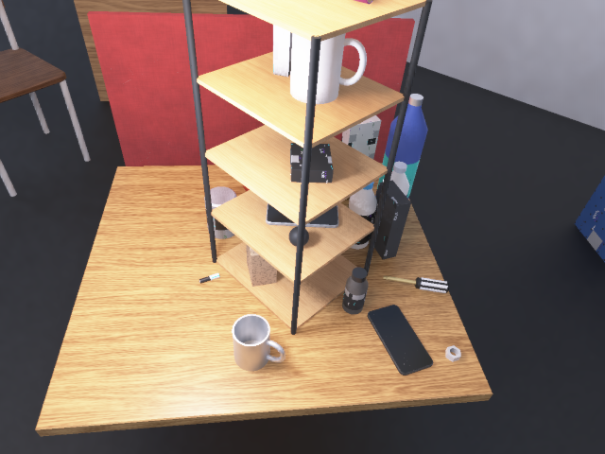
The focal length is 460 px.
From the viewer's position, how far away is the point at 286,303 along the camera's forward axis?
3.186 feet

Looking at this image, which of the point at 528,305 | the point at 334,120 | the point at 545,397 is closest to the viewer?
the point at 334,120

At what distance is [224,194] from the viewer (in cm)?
106.1

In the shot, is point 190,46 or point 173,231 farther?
point 173,231

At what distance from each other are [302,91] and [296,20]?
0.149 m

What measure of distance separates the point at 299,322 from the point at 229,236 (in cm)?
29.3

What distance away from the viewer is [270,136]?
2.960ft

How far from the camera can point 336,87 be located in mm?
706

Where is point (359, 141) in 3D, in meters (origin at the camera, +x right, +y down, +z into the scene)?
(0.155, -0.232, 1.237)

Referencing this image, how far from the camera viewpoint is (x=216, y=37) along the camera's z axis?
1.184 metres

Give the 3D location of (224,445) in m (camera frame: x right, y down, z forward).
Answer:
(-0.232, 0.648, 1.359)

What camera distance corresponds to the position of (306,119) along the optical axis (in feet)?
1.936

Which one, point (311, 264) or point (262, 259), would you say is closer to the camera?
point (311, 264)

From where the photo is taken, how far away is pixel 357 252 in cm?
110.3

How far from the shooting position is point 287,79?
2.503 feet

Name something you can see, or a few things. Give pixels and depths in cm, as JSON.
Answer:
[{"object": "screwdriver", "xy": [423, 284], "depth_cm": 101.0}, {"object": "box", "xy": [317, 166], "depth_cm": 79.1}, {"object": "bottle", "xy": [355, 291], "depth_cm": 91.7}, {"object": "phone", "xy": [400, 340], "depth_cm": 91.9}]

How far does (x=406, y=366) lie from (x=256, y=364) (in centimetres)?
28.5

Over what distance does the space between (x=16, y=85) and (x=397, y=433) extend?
2011mm
